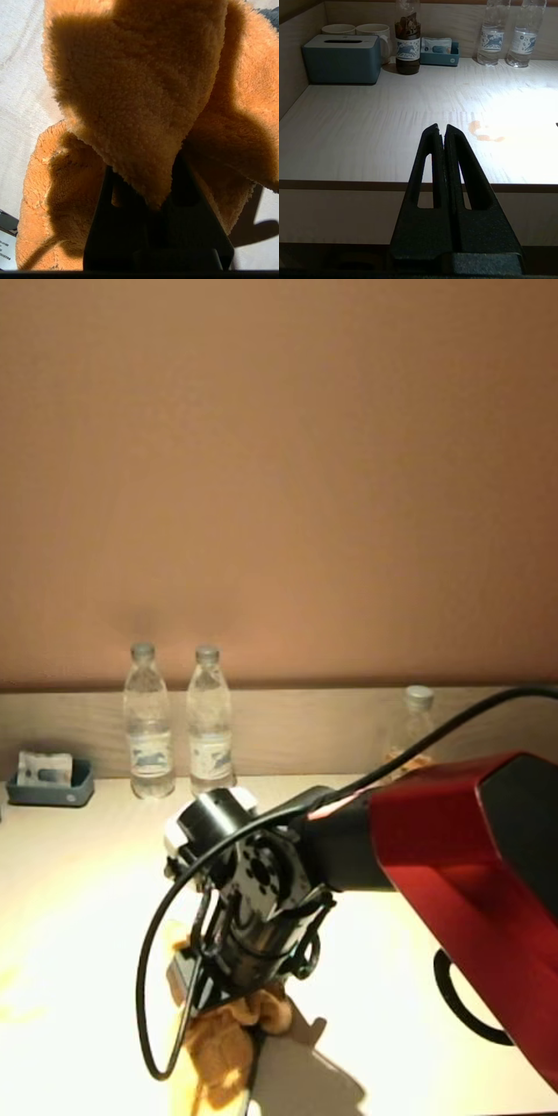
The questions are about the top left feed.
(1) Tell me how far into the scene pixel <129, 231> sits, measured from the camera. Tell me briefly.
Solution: The depth of pixel <129, 231> is 0.076 meters.
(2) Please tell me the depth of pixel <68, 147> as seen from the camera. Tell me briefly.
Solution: The z-distance from the camera to pixel <68, 147> is 0.109 meters.
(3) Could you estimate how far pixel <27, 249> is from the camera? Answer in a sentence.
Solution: From the look of it, pixel <27, 249> is 0.121 meters from the camera.
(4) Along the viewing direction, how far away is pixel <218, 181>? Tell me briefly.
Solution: The camera is separated from pixel <218, 181> by 0.117 meters.
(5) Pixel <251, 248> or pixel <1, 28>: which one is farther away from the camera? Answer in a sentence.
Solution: Of pixel <251, 248> and pixel <1, 28>, the one sitting further away is pixel <251, 248>.
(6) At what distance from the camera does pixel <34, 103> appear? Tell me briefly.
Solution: Pixel <34, 103> sits 0.135 meters from the camera.
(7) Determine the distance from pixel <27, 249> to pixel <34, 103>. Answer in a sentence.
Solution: The actual distance between pixel <27, 249> and pixel <34, 103> is close to 0.077 meters.
